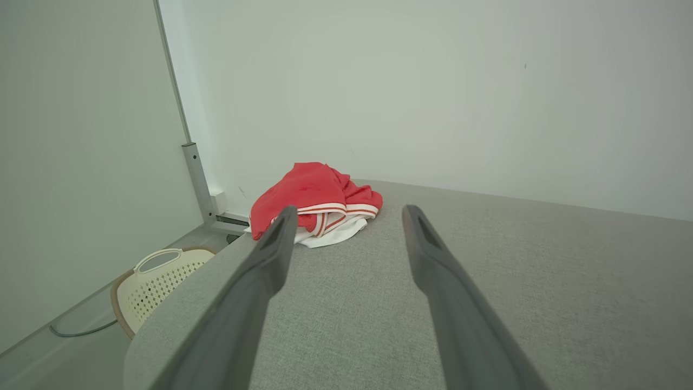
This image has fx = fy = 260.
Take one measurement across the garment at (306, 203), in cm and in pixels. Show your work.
Real span: about 19.7 cm
Edge pixels: (259, 197), (377, 212)
Apparent span = sqrt((377 - 259)^2 + (212 - 197)^2) = 119 px
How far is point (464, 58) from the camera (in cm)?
58.7
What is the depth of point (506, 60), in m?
0.558
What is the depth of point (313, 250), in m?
0.371
